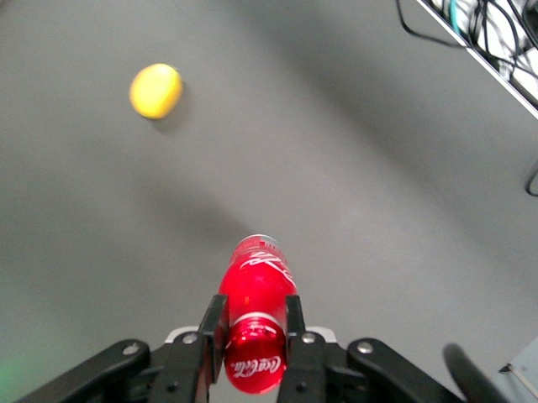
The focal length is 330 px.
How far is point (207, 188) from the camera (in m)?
0.518
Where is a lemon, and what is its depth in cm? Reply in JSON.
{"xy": [157, 86], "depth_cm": 46.4}
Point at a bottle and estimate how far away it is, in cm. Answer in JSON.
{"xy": [256, 283], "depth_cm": 16.9}
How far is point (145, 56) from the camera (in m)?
0.510
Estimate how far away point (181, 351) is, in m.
0.103
